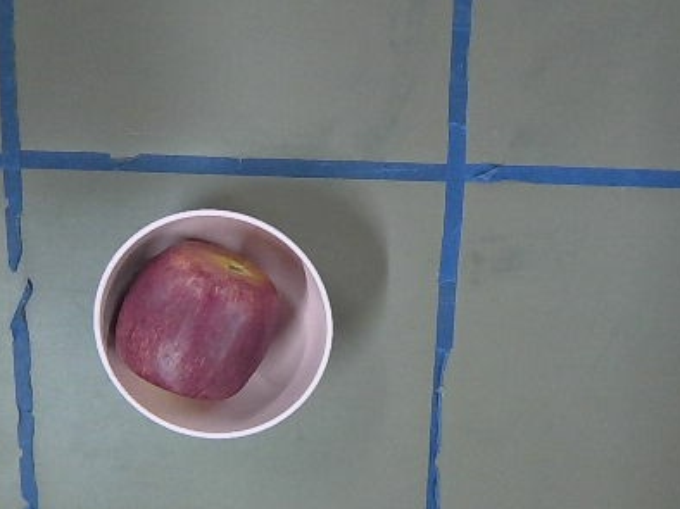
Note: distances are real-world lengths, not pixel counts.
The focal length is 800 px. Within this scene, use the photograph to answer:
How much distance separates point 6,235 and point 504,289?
28.0 cm

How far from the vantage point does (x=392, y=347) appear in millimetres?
459

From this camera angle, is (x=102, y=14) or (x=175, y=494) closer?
(x=102, y=14)

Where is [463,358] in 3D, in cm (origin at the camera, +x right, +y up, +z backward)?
(7.1, -5.9, -45.8)

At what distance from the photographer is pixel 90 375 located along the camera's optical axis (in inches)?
18.48

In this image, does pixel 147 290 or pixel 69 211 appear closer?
pixel 147 290

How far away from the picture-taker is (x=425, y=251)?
1.460ft

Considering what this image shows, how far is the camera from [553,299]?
1.468 ft

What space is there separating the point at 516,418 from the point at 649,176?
0.156m

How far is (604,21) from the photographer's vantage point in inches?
16.29

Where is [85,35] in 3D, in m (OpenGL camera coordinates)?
(-0.134, 0.116, -0.425)

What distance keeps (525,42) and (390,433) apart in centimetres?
23.3

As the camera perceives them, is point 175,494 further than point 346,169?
Yes

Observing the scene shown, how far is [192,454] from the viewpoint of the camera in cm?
47.9

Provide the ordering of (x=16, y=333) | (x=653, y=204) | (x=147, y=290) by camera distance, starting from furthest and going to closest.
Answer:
1. (x=16, y=333)
2. (x=653, y=204)
3. (x=147, y=290)

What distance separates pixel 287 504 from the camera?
483 millimetres

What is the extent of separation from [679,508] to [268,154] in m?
0.319

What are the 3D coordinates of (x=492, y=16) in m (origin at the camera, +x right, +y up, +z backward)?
(0.080, 0.124, -0.415)

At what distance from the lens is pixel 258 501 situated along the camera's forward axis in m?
0.483

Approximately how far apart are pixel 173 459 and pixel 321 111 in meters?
0.224

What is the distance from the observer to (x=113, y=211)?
0.447 m

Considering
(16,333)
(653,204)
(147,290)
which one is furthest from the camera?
(16,333)

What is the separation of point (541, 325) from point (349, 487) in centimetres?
14.9
